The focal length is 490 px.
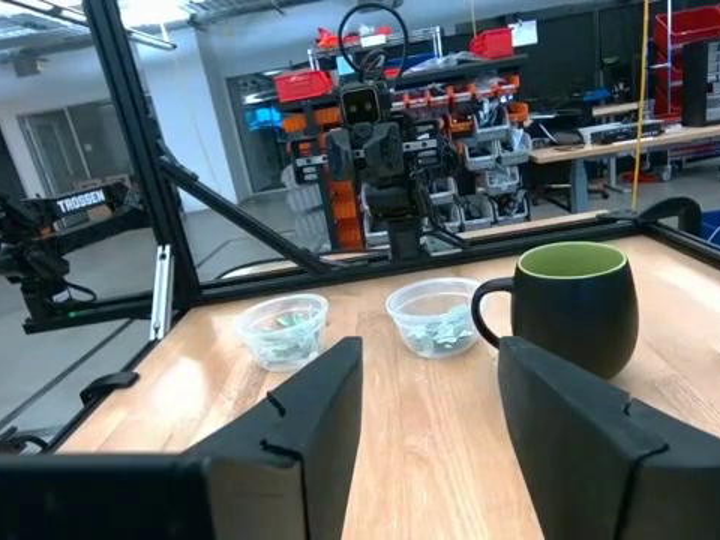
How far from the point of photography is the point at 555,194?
148.26 inches

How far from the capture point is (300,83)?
7.982ft

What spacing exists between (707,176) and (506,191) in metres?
2.851

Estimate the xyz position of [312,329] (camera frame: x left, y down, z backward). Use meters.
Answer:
(0.050, 0.063, -0.519)

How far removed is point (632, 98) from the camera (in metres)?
3.738

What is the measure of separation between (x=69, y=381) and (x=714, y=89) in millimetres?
3522

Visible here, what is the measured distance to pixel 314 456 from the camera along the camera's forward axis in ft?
0.207

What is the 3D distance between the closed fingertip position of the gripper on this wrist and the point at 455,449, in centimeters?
27.7

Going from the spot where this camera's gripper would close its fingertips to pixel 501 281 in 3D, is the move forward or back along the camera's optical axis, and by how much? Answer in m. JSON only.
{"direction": "forward", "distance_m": 0.301}

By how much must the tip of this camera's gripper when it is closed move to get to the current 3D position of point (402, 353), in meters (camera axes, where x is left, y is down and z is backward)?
(-0.030, 0.069, -0.404)

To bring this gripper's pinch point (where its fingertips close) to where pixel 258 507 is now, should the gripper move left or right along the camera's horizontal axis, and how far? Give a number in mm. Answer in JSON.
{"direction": "left", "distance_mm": 25}

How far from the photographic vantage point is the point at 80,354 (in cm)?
302.8

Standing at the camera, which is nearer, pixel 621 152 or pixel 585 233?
pixel 585 233

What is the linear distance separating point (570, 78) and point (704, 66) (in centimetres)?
191.0

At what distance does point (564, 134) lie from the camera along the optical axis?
228.8 cm

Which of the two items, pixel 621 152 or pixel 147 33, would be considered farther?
pixel 147 33

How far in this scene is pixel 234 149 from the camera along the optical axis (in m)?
5.343

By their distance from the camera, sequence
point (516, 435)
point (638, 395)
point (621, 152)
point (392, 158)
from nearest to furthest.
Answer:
point (516, 435)
point (638, 395)
point (392, 158)
point (621, 152)

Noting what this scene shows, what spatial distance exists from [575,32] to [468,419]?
14.107 ft

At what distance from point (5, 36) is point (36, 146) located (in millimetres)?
1022

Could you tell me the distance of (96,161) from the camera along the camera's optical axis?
16.947 ft

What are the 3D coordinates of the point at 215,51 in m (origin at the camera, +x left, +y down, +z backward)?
(1.492, -2.257, -5.082)

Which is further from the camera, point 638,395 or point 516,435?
point 638,395

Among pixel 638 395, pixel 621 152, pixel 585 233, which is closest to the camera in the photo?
pixel 638 395

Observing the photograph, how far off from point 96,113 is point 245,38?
66.64 inches

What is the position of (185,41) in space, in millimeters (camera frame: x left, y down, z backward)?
(1789, -2349, -5055)

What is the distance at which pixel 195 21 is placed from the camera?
498.7 cm
